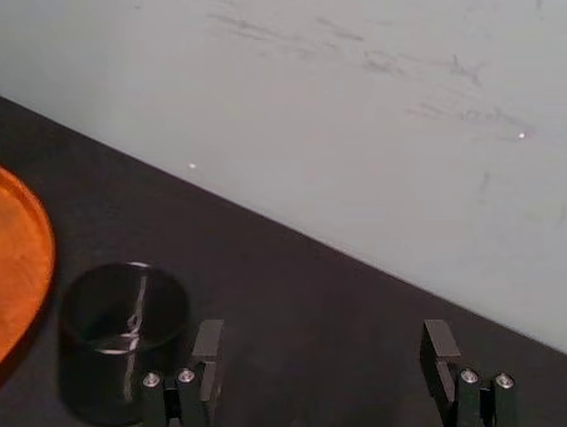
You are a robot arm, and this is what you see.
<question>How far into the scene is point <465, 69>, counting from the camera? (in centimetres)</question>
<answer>35.4cm.</answer>
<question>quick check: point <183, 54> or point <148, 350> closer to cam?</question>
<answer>Point <148, 350>.</answer>
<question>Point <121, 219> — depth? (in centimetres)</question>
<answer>41.5cm.</answer>
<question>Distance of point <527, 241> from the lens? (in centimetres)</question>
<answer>38.9cm.</answer>
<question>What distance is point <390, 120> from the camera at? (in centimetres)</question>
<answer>39.1cm.</answer>
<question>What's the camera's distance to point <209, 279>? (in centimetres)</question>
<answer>38.0cm.</answer>
